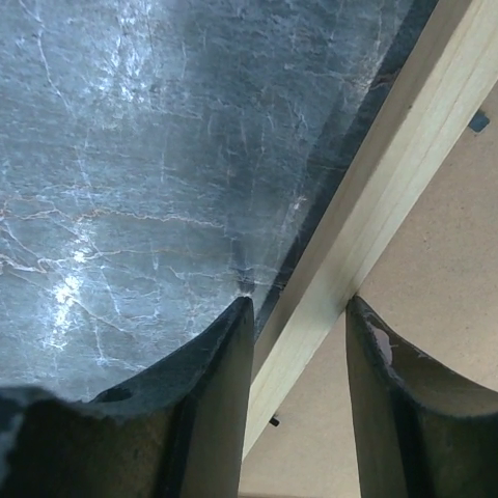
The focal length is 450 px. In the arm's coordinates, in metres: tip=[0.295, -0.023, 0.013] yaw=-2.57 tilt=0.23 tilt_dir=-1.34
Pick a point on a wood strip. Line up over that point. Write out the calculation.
Wood strip: pixel (475, 33)
Where the gripper would land: (298, 306)
Error right in the image: about 0.037 m
Error up in the image: about 0.084 m
Image right, in the arm's axes = (cos(yaw), sin(yaw)) = (cos(-2.57), sin(-2.57)) = (-0.841, -0.541)
Image up, in the arm's axes = (-sin(yaw), cos(yaw)) = (0.541, -0.841)
Move = error right * image right + error up * image up = 0.037 * (-0.841, -0.541) + 0.084 * (0.541, -0.841) = (0.014, -0.091) m
New position = tip + move = (0.295, -0.023) + (0.014, -0.091) = (0.309, -0.114) m
Distance to move = sqrt(0.014^2 + (-0.091)^2) = 0.092 m
Lined up to begin with (within 0.02 m)? 0.092 >= 0.02, so no
